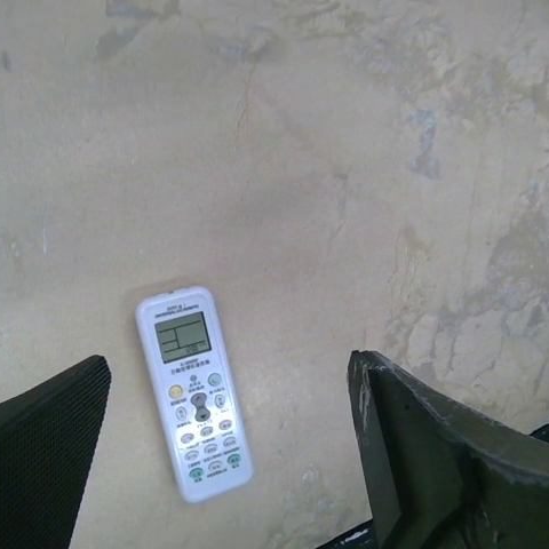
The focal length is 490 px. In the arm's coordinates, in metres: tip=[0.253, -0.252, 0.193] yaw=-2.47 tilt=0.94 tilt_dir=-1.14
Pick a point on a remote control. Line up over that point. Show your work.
Remote control: pixel (177, 320)
Spot straight below the gripper: (163, 334)
Error right in the image ≈ 0.009 m
Error up in the image ≈ 0.008 m
Image right, in the arm's axes = (cos(yaw), sin(yaw)) = (cos(-2.47), sin(-2.47)) = (-0.783, -0.622)
Image up, in the arm's axes = (-sin(yaw), cos(yaw)) = (0.622, -0.783)
Move = error right × image right + error up × image up = 0.009 × (-0.783, -0.622) + 0.008 × (0.622, -0.783) = (-0.002, -0.012) m
Target = tip + move = (0.253, -0.252) + (-0.002, -0.012) = (0.251, -0.264) m
Distance to move = √((-0.002)² + (-0.012)²) = 0.012 m
Lined up before the move (within 0.02 m)? 0.012 < 0.02, so yes
